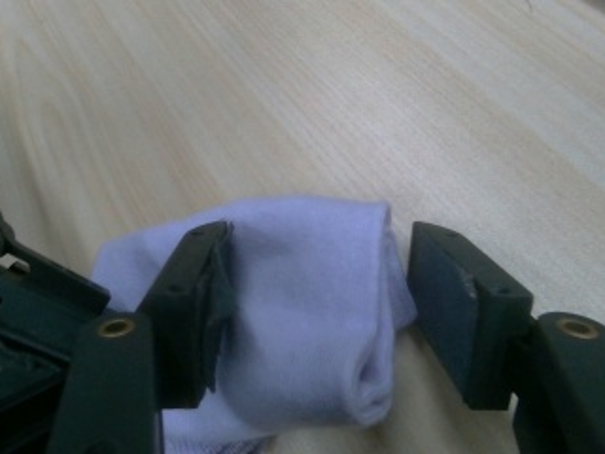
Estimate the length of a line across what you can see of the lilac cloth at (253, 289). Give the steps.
True span: about 5.1 cm
Edges: (231, 205), (289, 428)
Span in pixels = sqrt((289 - 231)^2 + (428 - 205)^2) = 230 px
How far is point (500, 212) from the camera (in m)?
0.110
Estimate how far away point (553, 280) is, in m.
0.102
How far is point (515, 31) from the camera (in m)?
0.126
